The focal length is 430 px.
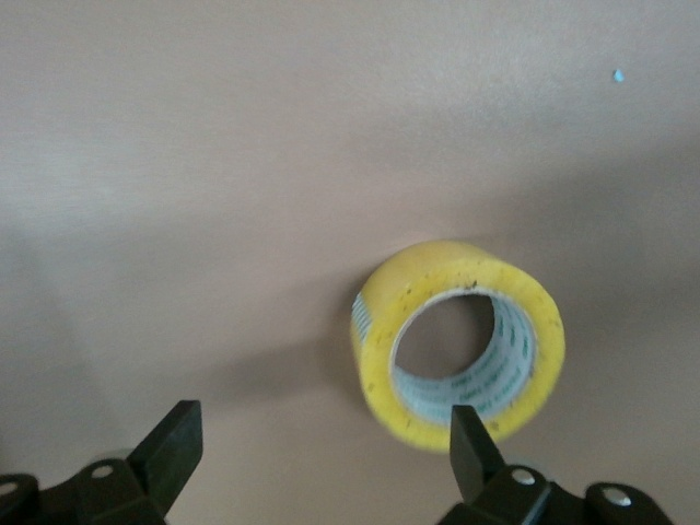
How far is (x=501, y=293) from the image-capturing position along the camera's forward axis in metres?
0.214

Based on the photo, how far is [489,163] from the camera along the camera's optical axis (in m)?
0.247

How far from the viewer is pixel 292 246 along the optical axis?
24.6cm

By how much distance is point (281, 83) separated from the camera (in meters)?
0.223

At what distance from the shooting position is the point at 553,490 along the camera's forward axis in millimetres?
103

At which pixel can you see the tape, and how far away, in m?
[447, 263], 0.209 m

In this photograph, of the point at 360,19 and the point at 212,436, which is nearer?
the point at 360,19

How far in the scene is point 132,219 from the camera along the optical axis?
232mm

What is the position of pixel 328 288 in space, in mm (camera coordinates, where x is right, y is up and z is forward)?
(-15, -13, 254)

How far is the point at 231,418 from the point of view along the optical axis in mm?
268

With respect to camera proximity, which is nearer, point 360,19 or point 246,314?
point 360,19

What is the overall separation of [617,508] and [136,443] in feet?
0.878

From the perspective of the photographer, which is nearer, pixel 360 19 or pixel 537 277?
pixel 360 19

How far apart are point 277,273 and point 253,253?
0.018 meters

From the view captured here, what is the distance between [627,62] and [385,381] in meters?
0.226

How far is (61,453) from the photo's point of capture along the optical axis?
0.262 meters

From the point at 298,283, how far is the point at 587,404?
220mm

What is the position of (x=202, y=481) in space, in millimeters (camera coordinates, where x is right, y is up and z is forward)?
(-99, -142, 278)
